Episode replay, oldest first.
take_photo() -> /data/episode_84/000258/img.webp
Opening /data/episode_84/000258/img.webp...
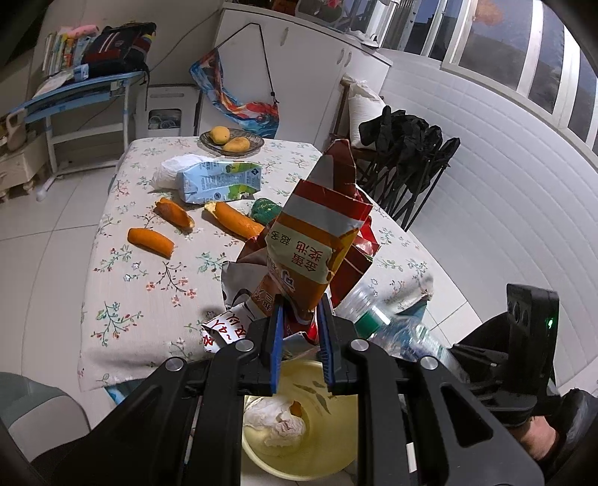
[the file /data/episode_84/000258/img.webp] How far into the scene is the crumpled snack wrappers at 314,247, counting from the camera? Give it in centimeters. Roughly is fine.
9cm
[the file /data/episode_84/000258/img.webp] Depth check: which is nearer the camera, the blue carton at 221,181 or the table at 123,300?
the table
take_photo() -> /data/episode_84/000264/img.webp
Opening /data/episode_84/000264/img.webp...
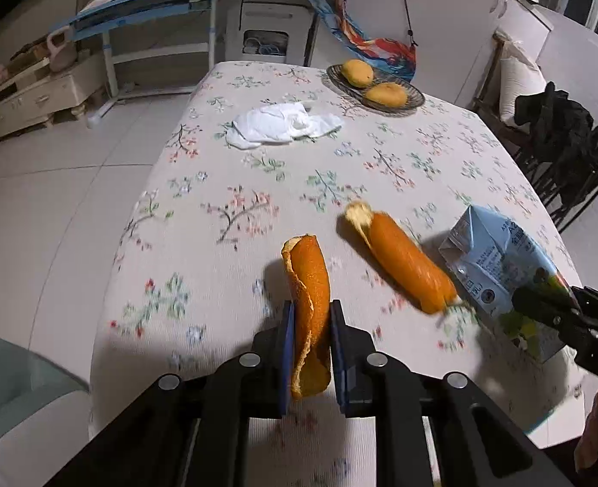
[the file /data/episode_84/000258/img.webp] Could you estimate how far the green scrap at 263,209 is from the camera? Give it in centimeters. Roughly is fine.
30cm
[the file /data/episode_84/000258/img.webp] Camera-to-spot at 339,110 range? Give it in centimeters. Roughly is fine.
138cm
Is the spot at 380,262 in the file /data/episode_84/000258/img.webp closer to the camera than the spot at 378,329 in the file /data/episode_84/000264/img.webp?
no
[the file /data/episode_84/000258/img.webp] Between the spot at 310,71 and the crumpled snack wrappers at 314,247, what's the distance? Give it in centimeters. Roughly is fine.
146cm
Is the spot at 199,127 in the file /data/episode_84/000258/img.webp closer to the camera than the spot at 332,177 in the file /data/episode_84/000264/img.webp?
no
